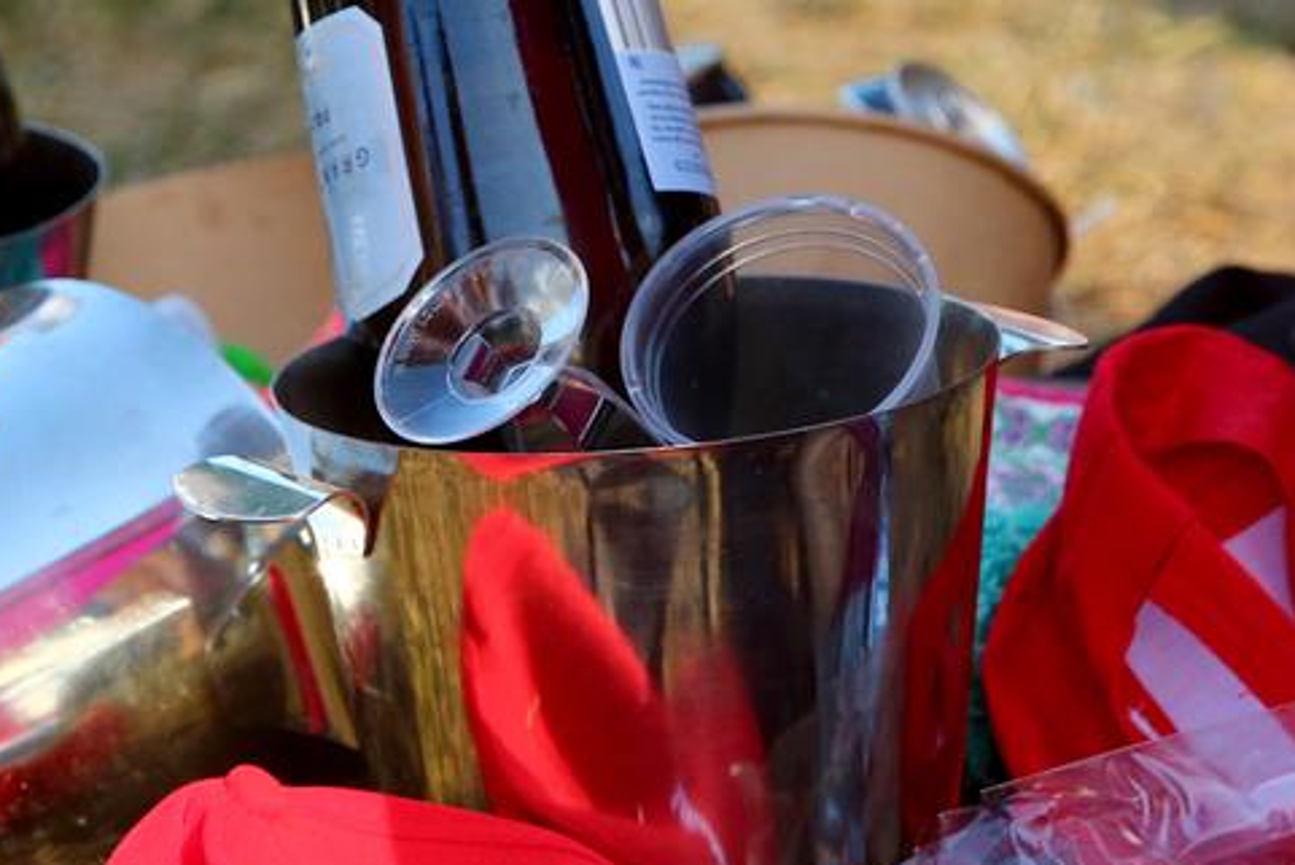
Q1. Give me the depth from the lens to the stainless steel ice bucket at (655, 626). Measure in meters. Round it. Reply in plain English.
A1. Roughly 1.3 m.

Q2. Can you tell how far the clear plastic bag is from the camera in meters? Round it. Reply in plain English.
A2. The clear plastic bag sits about 1.3 m away.

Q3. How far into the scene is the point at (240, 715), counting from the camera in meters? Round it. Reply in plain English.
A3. Somewhere near 1.4 m.

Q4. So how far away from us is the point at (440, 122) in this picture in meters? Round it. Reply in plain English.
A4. Maybe 1.3 m.

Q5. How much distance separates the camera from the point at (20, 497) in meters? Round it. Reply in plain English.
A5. Approximately 1.3 m.

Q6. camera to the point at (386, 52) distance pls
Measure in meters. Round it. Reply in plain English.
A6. Its depth is about 1.3 m.

